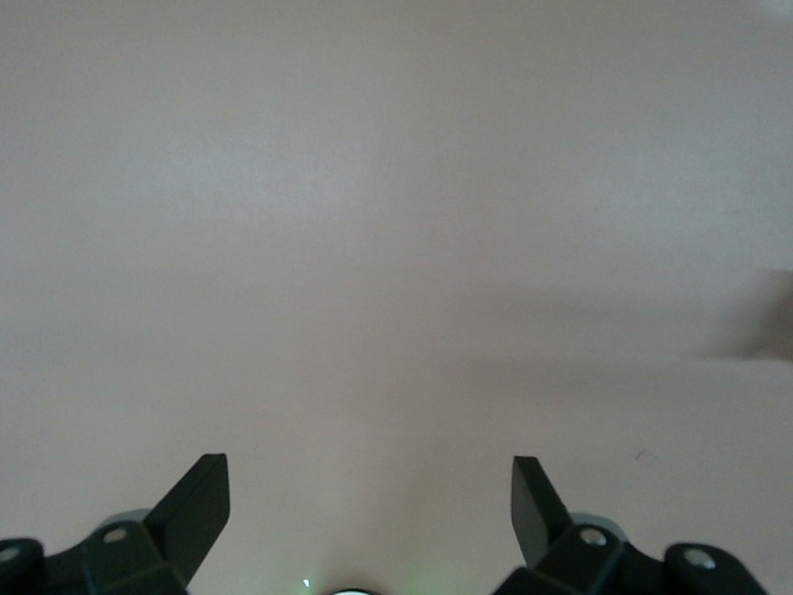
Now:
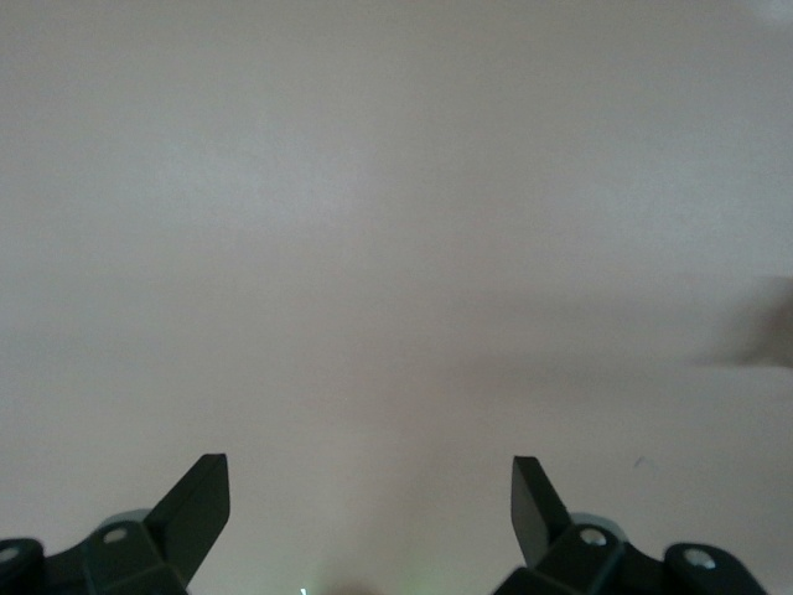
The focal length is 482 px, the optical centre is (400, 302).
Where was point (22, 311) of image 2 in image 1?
[25, 304]
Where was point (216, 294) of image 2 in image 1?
[219, 287]
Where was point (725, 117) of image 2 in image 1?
[727, 111]
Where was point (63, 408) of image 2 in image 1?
[66, 401]
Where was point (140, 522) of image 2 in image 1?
on the gripper
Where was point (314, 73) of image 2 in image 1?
[317, 67]
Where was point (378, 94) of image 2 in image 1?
[382, 88]
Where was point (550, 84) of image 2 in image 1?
[553, 78]
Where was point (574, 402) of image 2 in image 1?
[576, 395]
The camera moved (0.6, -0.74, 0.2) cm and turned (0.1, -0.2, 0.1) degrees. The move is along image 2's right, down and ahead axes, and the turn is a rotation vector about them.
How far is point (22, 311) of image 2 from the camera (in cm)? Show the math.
Same point in image 1: (25, 304)
Lens distortion: small
With the camera's turn undone = (25, 304) rotated by (-0.1, 0.2, -0.1) degrees = (28, 305)
Shift in x = 28 - 22 = 6 px, too small to triangulate
Depth ≈ 65.9 cm
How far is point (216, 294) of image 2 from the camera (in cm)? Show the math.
Same point in image 1: (219, 287)
Lens distortion: small
With the camera's turn undone = (219, 287) rotated by (-0.1, 0.2, -0.1) degrees = (221, 288)
Shift in y = 288 - 294 = -6 px, too small to triangulate
Depth ≈ 64.6 cm
